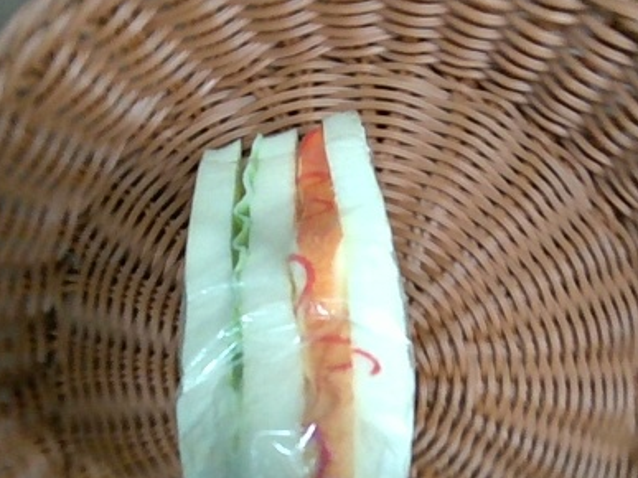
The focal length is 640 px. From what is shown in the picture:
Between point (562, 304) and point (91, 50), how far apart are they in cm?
17.4

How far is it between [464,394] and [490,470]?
0.030 metres

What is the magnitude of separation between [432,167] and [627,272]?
80mm

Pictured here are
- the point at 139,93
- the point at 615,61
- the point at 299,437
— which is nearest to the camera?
the point at 299,437

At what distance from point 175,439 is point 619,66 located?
191 millimetres

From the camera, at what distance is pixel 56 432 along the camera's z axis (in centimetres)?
22.8

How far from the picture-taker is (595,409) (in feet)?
0.724

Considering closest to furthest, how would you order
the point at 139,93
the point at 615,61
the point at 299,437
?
the point at 299,437 < the point at 615,61 < the point at 139,93

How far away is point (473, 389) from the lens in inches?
8.73

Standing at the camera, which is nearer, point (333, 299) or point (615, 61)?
point (333, 299)

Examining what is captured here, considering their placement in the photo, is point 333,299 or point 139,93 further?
point 139,93

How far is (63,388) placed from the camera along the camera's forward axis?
229 millimetres

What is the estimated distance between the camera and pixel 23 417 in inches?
8.69

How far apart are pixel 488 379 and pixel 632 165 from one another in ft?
0.288

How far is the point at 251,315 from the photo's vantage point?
13.0 cm

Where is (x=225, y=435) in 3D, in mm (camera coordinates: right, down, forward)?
(-18, 37, 119)

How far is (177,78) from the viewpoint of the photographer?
0.710ft

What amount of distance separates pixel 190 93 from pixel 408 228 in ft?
0.288

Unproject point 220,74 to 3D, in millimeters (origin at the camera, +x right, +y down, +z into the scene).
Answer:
(-33, -55, 222)

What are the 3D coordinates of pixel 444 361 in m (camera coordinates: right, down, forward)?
(0.044, 0.044, 0.223)

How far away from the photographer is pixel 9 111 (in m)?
0.191

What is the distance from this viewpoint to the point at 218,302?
135 mm

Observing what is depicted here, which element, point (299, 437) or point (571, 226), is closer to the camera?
point (299, 437)
